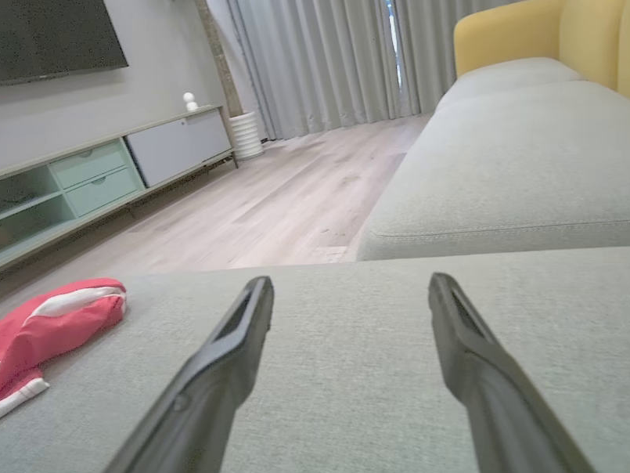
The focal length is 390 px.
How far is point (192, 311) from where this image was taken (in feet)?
1.31

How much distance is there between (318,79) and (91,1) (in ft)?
6.15

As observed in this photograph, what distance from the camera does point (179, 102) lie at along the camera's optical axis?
122.24 inches

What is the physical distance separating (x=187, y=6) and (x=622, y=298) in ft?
12.30

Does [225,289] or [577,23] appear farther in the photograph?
[577,23]

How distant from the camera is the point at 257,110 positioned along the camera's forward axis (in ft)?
13.14

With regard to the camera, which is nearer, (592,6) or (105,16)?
(592,6)

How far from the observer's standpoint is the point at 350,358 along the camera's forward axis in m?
0.26

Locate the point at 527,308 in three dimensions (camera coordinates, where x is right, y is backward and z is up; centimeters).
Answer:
(15.3, -26.4, -5.2)

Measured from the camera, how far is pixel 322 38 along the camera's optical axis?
3521 mm

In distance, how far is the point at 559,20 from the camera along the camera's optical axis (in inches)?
82.28

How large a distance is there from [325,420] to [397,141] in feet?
8.57

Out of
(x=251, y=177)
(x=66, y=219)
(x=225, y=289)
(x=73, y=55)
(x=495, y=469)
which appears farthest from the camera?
(x=251, y=177)

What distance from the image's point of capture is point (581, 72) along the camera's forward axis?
1517 millimetres

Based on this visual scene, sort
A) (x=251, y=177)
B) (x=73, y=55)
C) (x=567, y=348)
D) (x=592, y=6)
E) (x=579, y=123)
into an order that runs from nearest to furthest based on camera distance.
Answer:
(x=567, y=348) → (x=579, y=123) → (x=592, y=6) → (x=73, y=55) → (x=251, y=177)

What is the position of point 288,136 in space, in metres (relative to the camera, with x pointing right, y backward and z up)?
(-0.269, -4.037, 1.020)

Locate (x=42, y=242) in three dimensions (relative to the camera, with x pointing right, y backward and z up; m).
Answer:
(-1.261, -1.862, -0.029)

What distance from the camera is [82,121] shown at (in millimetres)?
2394

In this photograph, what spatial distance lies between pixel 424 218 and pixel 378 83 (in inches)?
128.77

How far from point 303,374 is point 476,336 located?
0.20 meters

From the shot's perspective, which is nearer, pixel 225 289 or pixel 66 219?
pixel 225 289

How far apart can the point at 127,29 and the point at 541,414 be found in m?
3.29

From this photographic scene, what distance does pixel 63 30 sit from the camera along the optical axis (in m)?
2.21
